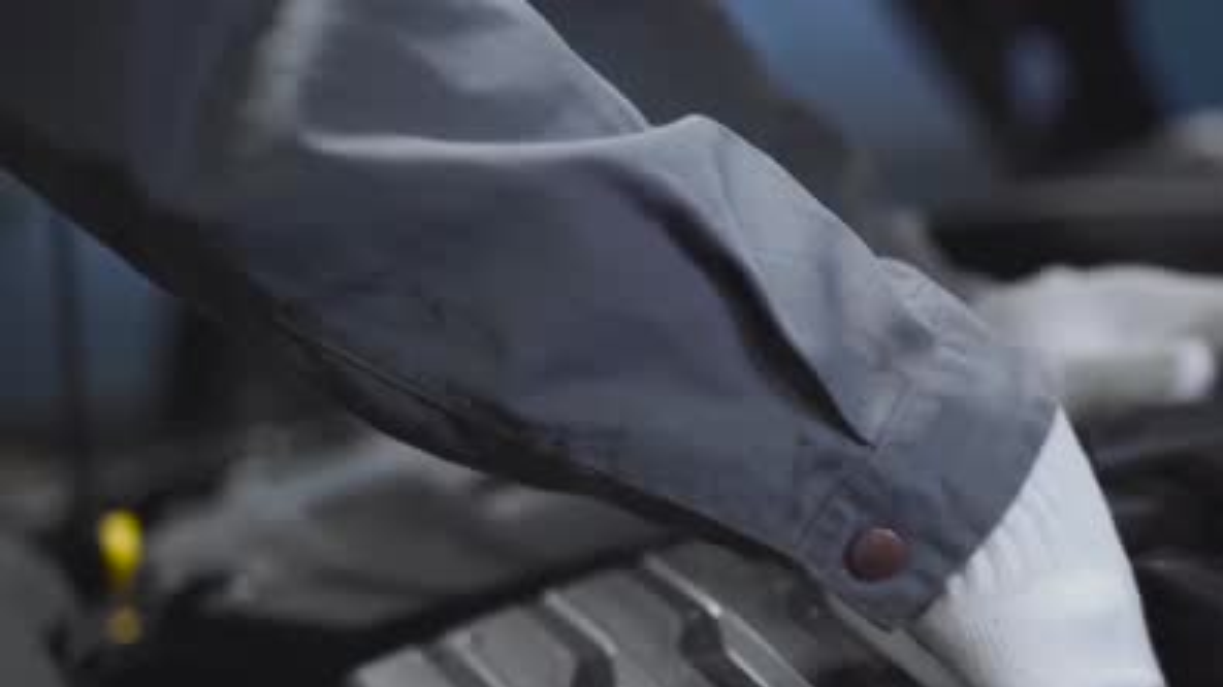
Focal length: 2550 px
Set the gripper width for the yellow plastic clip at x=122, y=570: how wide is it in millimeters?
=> Approximately 20 millimeters
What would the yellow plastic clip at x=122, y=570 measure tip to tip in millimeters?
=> Approximately 65 millimeters
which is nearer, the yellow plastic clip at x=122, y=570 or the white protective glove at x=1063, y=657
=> The white protective glove
